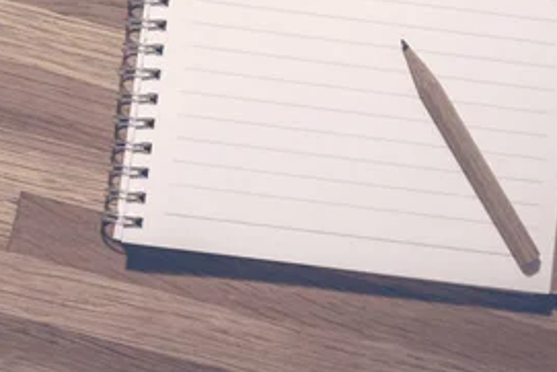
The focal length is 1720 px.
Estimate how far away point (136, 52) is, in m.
0.598
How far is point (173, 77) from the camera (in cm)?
59.6
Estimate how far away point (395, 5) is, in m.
0.598
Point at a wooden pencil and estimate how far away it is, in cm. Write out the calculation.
Position in the image: (473, 163)
Opposite edges: (403, 40), (537, 272)
Apparent size = sqrt((537 - 403)^2 + (272 - 40)^2) = 268 px
Real size ≈ 9.3 cm
Distance from the camera = focal length * real size / apparent size = 1720 * 9.3 / 268 = 59.7 cm
